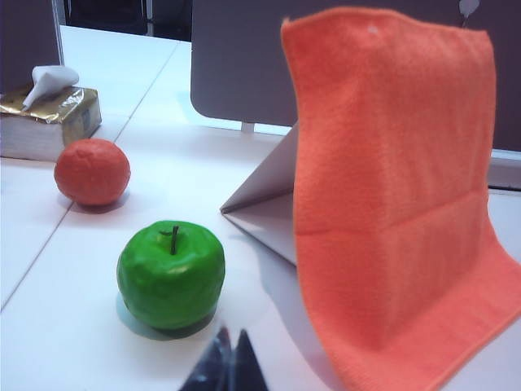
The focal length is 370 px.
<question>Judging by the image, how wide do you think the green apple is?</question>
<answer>Around 7.8 centimeters, I'd say.</answer>
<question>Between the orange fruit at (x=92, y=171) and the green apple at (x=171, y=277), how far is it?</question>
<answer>The distance is about 17.9 centimeters.</answer>
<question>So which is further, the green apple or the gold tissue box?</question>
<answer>I'd go with the gold tissue box.</answer>
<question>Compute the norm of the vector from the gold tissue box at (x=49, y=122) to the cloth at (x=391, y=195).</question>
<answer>Somewhere around 40.7 centimeters.</answer>
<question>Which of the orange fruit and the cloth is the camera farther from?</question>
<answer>The orange fruit is more distant.</answer>
